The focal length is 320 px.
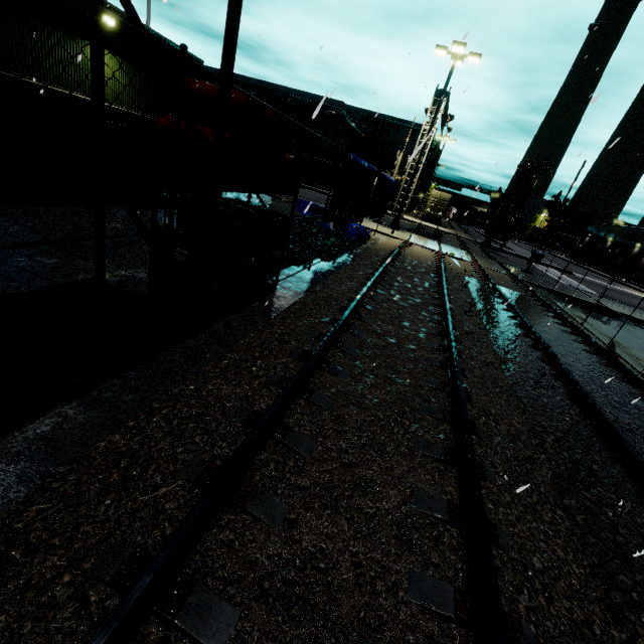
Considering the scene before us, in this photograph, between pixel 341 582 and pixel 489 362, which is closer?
pixel 341 582

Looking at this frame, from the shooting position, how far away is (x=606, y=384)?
716 cm

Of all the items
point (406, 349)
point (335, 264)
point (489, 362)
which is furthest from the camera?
point (335, 264)

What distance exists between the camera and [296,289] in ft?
24.8

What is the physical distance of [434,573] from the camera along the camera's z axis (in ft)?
8.08

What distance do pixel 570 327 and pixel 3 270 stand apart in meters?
14.5

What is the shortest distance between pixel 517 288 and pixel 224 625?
1732cm

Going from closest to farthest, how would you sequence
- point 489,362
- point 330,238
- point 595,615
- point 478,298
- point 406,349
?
point 595,615, point 406,349, point 489,362, point 478,298, point 330,238

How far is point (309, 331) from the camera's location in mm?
5465

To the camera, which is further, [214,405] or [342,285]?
[342,285]

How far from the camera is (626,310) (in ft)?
63.8

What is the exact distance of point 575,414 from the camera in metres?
5.43

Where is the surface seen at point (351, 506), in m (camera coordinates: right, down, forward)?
(0.26, 1.59, 2.78)

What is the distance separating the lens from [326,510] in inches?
106

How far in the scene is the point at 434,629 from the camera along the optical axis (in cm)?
214

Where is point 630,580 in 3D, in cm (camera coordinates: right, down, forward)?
(284, 237, 296)

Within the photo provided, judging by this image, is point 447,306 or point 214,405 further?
point 447,306

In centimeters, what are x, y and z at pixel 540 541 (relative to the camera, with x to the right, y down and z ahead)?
(206, 207, 304)

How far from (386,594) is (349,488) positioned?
2.65 feet

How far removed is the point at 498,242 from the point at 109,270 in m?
55.9

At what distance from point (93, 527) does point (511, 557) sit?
326cm

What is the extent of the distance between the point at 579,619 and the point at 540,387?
13.7 ft

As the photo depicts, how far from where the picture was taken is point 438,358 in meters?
5.90
